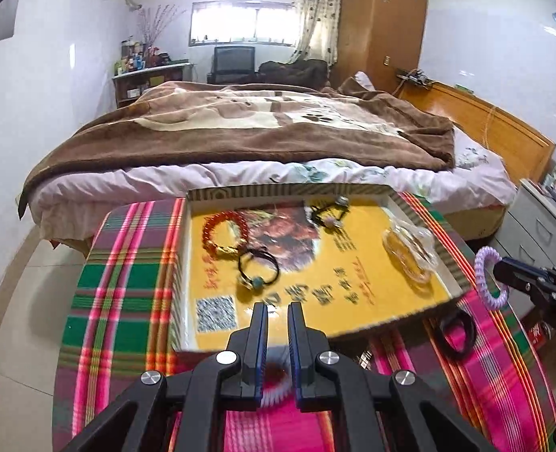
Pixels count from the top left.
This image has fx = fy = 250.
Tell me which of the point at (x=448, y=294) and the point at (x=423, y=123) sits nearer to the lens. the point at (x=448, y=294)
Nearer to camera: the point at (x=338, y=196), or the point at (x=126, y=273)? the point at (x=126, y=273)
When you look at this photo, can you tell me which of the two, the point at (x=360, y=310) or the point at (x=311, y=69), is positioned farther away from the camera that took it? the point at (x=311, y=69)
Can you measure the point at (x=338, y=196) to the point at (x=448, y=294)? 221 mm
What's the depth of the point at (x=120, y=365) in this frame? 162 mm
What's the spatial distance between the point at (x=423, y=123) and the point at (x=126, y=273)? 1501 mm
